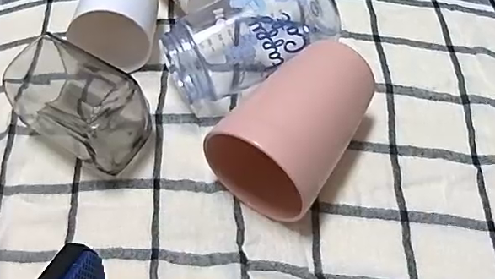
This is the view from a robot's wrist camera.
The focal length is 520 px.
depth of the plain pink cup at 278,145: 28.2 cm
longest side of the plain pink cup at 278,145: 12.4 cm
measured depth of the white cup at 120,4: 36.1 cm
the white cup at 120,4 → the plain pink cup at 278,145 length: 17.6 cm
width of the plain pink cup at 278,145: 6.5 cm
